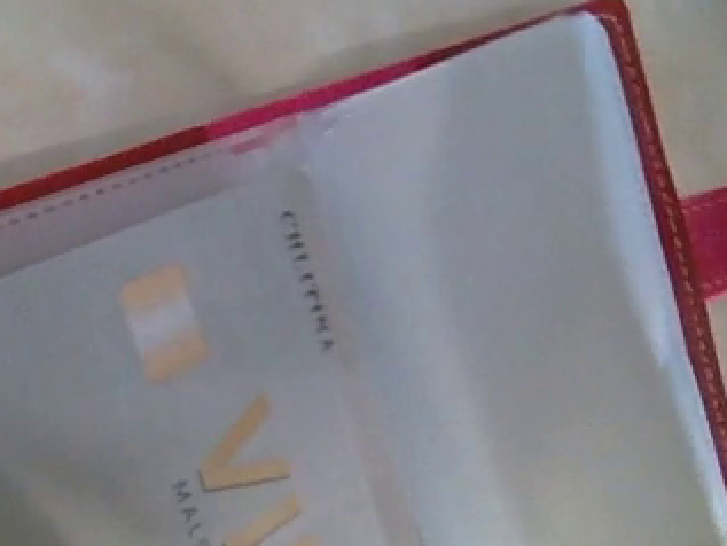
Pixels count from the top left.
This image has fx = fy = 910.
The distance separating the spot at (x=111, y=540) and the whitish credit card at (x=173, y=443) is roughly 13mm.
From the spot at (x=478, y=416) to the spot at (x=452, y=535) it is 17mm.
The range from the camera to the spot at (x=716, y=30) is 219mm.
